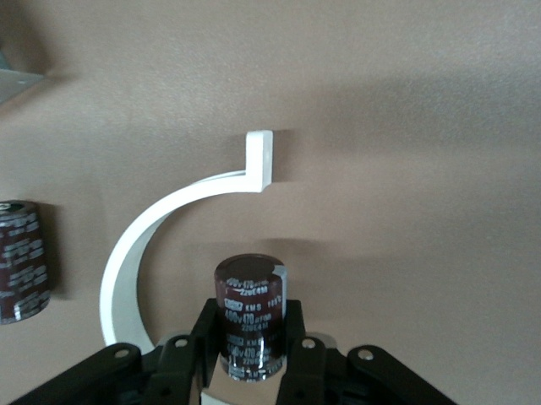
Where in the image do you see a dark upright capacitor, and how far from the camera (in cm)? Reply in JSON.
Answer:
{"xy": [250, 317], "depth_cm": 12.8}

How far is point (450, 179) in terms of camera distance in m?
0.151

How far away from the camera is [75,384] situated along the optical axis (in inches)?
3.70

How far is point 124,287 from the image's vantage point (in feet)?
0.570

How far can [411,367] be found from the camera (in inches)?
7.20

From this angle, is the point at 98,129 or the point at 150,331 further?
the point at 150,331

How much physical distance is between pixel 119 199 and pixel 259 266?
8.9cm

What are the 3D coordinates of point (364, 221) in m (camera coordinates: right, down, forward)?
(0.045, 0.008, 0.162)

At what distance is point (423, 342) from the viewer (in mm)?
178

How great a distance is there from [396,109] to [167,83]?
0.349ft

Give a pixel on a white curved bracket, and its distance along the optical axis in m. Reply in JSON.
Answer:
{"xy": [125, 283], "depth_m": 0.172}

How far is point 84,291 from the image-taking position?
0.195m

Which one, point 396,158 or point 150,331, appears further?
point 150,331

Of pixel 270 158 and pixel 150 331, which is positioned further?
pixel 150 331

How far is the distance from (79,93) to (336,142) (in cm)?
12.8

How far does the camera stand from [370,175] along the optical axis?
6.11 inches

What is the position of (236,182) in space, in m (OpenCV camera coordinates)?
(-0.015, -0.010, 0.137)

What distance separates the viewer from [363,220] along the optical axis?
0.531ft

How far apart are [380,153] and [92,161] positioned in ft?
0.478
